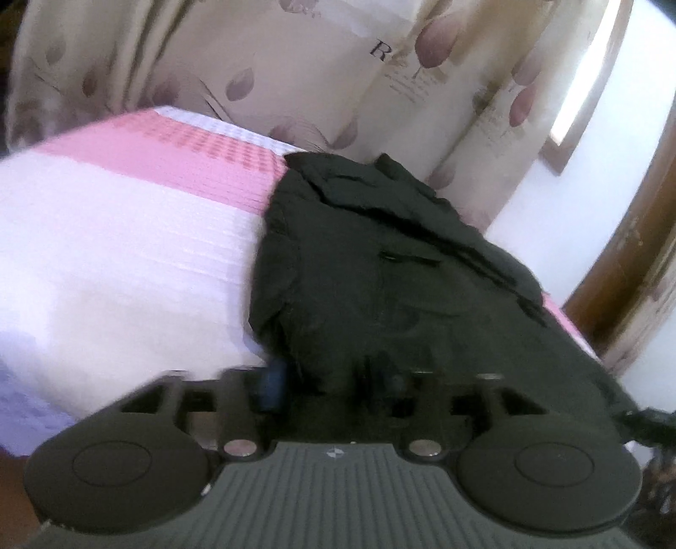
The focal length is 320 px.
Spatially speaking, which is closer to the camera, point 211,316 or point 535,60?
point 211,316

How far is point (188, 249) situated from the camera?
8.38 inches

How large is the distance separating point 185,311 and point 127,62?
588 mm

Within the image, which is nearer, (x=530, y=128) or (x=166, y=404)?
(x=166, y=404)

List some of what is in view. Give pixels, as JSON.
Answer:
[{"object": "black jacket", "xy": [380, 270]}]

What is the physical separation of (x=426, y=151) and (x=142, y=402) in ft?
2.420

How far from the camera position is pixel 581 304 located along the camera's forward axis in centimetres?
100.5

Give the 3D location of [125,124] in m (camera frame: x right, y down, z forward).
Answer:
(-0.297, -0.223, 0.338)

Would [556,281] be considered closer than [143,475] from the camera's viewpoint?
No

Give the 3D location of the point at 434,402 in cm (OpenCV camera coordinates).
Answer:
(2.8, 3.3, 7.7)

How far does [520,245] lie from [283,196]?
0.847 metres

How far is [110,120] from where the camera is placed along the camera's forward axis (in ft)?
1.069

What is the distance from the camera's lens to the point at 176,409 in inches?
2.72

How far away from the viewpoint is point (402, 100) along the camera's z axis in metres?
0.574

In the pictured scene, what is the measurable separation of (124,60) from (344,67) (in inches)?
18.20

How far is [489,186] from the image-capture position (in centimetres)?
71.2

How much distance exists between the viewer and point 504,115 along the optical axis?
572 millimetres

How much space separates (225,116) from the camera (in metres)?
0.593
